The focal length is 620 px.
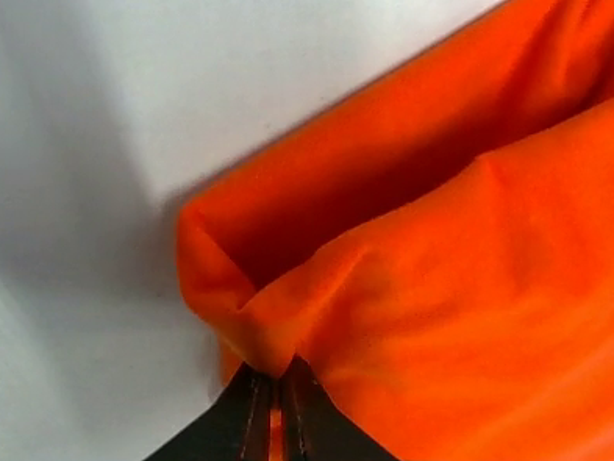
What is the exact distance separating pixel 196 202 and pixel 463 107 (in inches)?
2.64

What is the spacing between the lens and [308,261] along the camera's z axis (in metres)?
0.14

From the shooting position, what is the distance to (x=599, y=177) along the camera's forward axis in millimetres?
156

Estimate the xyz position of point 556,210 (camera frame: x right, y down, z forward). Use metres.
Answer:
(0.061, -0.005, 0.154)

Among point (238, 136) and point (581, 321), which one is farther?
point (581, 321)

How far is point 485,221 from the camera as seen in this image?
0.488 feet

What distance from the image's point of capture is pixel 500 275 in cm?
15.4

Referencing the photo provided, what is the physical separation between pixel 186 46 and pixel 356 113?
1.64 inches

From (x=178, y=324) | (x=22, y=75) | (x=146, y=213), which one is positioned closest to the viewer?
(x=22, y=75)

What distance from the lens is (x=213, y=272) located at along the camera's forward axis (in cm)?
12.9

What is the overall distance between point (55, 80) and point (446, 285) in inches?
3.80

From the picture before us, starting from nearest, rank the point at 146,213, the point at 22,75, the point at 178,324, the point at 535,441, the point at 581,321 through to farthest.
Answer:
the point at 22,75 < the point at 146,213 < the point at 178,324 < the point at 581,321 < the point at 535,441

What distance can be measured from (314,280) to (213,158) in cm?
3.3

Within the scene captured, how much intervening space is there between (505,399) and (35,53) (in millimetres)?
146

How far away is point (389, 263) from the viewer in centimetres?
14.1

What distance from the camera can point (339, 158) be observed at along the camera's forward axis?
0.14 meters

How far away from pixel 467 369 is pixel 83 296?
0.330 feet

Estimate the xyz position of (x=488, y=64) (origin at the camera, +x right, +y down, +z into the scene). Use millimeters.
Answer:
(42, -38, 148)

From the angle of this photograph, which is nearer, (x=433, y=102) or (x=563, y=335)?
(x=433, y=102)

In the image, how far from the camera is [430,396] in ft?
0.53

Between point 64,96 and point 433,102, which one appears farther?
point 433,102

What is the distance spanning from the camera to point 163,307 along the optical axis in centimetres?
14.1

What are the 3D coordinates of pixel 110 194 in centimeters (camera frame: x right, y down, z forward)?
(-3.8, -0.7, 11.9)
